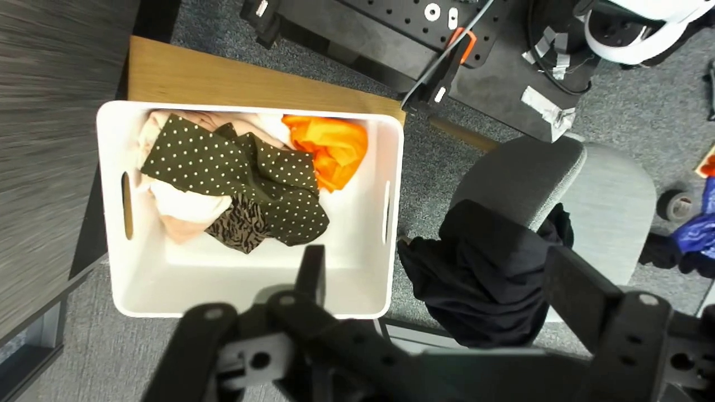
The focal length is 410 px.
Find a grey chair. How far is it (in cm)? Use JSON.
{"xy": [514, 173], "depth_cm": 75.8}
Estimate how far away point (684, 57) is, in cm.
135.9
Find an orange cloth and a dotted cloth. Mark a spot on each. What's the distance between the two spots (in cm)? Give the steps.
Orange cloth: pixel (332, 148), depth ≈ 63.2 cm
Dotted cloth: pixel (212, 161), depth ≈ 56.3 cm
Offset across the image ≈ 16.3 cm
Depth offset = 63.2 - 56.3 = 6.9 cm
Straight-line distance = √(offset across the image² + depth offset²) = √(16.3² + 6.9²) = 17.7 cm
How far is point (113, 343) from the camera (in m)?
1.463
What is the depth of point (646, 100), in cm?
138.2
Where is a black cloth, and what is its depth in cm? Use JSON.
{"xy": [480, 273], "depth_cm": 60.9}
